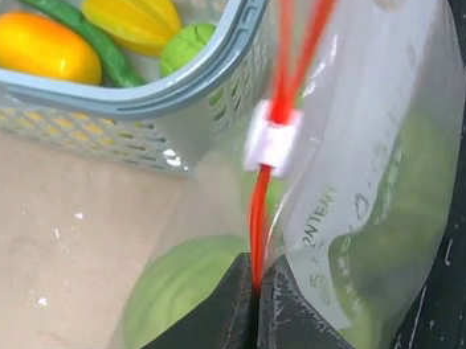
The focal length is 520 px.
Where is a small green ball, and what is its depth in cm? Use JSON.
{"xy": [193, 36], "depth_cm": 39.2}
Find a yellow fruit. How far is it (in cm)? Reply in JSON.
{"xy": [129, 5], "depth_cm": 42.8}
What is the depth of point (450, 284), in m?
0.38
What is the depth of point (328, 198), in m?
0.16
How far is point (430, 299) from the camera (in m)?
0.38
